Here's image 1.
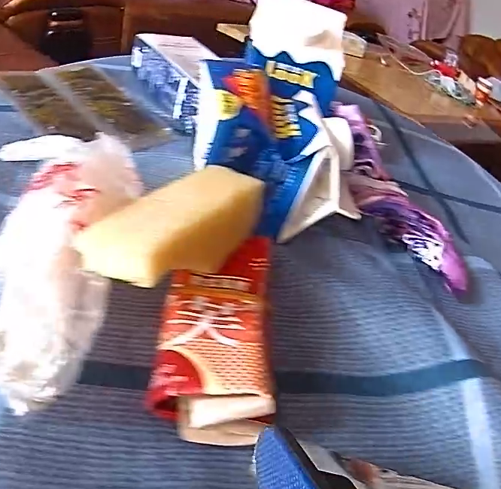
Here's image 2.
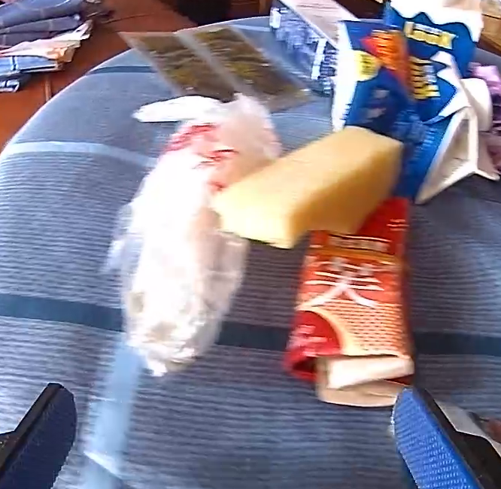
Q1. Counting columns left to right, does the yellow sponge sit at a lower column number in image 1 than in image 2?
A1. yes

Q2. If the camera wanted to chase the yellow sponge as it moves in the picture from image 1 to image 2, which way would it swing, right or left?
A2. right

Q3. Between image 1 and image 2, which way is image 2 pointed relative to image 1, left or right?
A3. left

